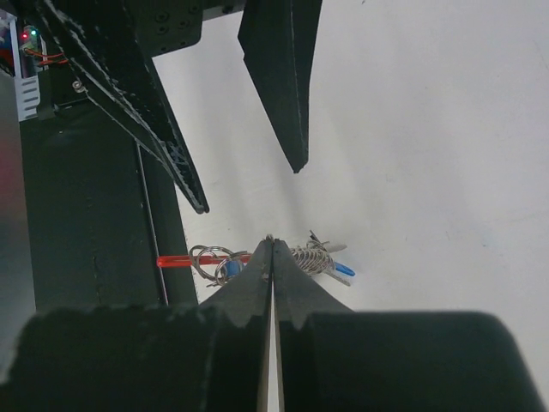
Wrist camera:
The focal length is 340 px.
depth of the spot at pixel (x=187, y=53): 16 inches
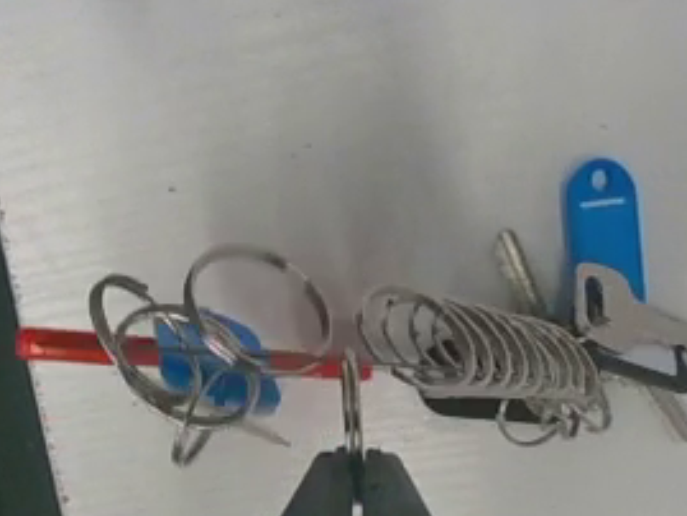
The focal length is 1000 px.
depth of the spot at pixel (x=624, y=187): 11 inches
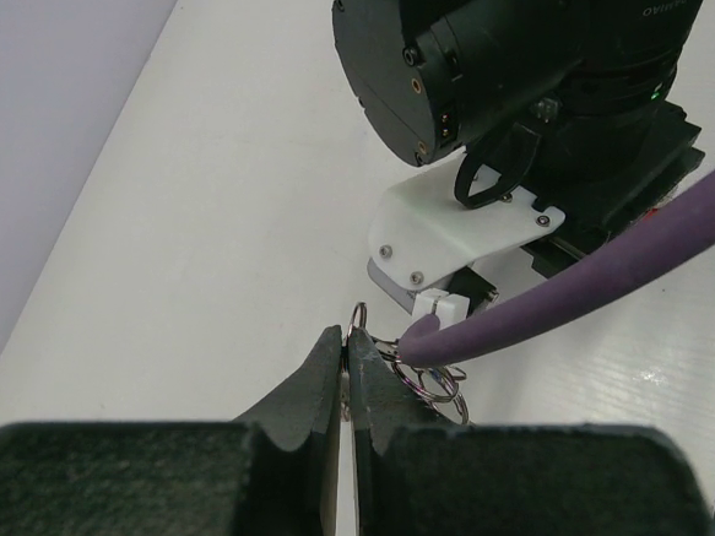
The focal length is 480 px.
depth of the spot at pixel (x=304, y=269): 16 inches
